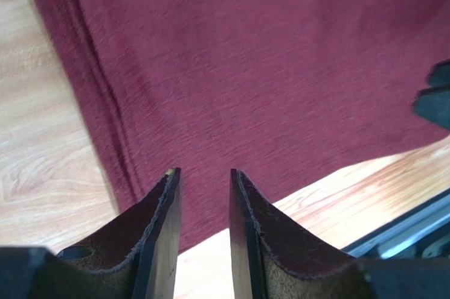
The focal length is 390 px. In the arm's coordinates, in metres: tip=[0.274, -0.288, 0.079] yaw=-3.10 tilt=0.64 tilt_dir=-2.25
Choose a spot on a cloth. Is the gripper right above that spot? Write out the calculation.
Cloth: at (253, 25)
Spot straight below the gripper: (149, 118)
Offset right in the image ≈ 0.061 m
Offset up in the image ≈ 0.045 m
Image right, in the arm's axes = (cos(yaw), sin(yaw)) = (cos(-3.10), sin(-3.10)) = (-0.999, -0.042)
Image up, in the arm's axes = (-sin(yaw), cos(yaw)) = (0.042, -0.999)
Move = offset right × image right + offset up × image up = 0.061 × (-0.999, -0.042) + 0.045 × (0.042, -0.999) = (-0.059, -0.048) m
Target = tip + move = (0.274, -0.288) + (-0.059, -0.048) = (0.215, -0.336) m
Distance to move = √((-0.059)² + (-0.048)²) = 0.076 m
Lined up (within 0.02 m)? 0.076 ≥ 0.02, so no
